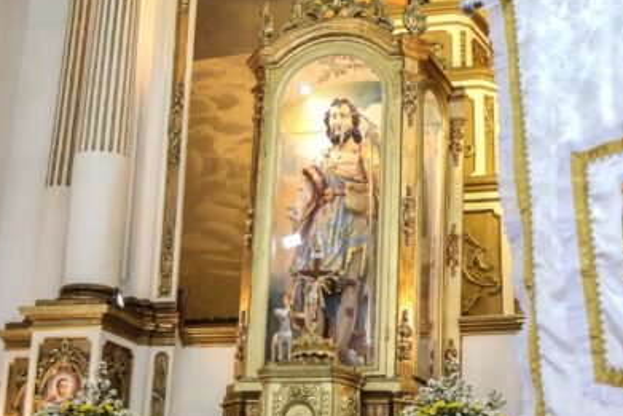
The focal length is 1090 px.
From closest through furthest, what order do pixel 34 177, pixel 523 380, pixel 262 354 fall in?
pixel 523 380
pixel 262 354
pixel 34 177

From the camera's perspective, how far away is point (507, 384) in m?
7.16

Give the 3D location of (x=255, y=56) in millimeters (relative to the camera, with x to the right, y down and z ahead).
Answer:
(-377, -1035, 7598)

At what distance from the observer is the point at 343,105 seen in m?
7.29

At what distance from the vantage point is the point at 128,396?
779 cm

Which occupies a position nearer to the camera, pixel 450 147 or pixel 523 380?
pixel 523 380

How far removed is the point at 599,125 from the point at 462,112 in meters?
4.30

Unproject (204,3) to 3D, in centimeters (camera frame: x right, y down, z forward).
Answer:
(-87, -167, 914)

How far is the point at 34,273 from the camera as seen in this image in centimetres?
857

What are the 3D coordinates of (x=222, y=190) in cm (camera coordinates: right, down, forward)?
(-69, -13, 861)

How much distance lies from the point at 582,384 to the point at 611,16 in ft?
3.72

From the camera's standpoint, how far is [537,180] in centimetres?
335

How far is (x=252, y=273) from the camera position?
7.10m

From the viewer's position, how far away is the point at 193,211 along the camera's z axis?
859 centimetres

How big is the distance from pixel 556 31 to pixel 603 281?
836 mm

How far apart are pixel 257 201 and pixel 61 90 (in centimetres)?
246

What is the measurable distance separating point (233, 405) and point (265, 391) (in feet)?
3.59

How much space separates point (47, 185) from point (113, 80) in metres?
1.00

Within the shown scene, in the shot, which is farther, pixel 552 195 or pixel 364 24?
pixel 364 24

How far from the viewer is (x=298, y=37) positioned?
293 inches

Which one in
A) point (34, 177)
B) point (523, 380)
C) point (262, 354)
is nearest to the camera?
point (523, 380)

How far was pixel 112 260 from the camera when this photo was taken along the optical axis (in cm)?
793

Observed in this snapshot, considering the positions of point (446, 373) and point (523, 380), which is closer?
point (523, 380)
